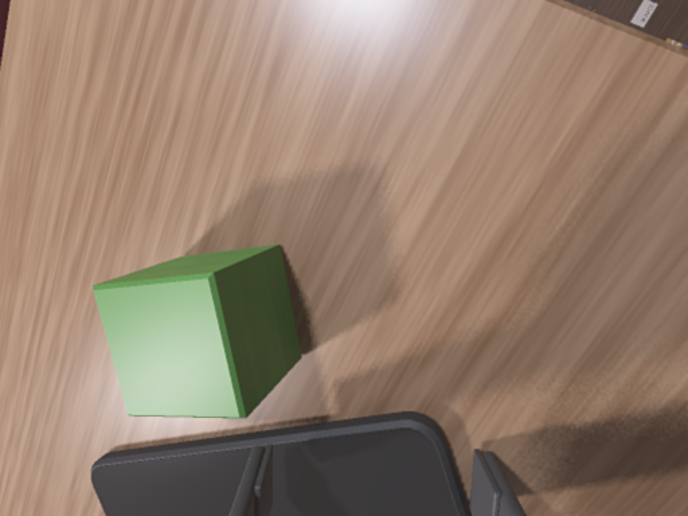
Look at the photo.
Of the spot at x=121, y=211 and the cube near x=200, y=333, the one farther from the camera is the spot at x=121, y=211.
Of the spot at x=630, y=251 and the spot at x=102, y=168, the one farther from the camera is the spot at x=102, y=168.
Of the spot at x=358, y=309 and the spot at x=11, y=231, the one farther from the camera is the spot at x=11, y=231.
